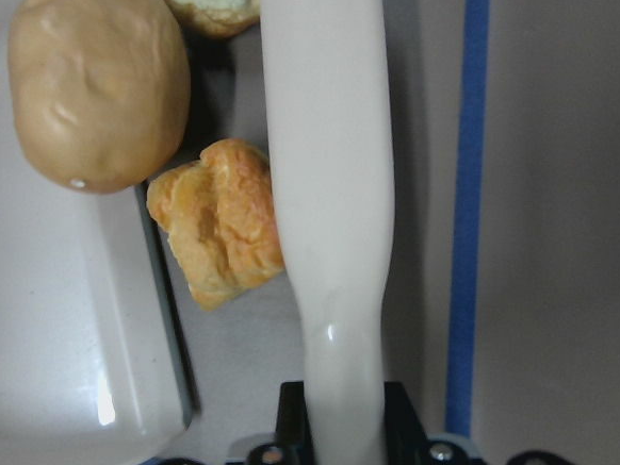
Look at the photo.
For pixel (x=326, y=391) versus pixel (x=139, y=220), the deeper object is pixel (x=139, y=220).
Relative to the camera, pixel (x=412, y=114) sits at a depth of 0.21 m.
From the lens, pixel (x=105, y=73) is about 0.17 m away.
The distance from pixel (x=564, y=346) to pixel (x=130, y=138) is 0.18 m.
The estimated depth of pixel (x=614, y=365) from the camera is 0.19 m.
Pixel (x=564, y=346) has a depth from the camera of 0.20 m.
Along the camera's viewing axis, pixel (x=130, y=138) is 0.18 m out.
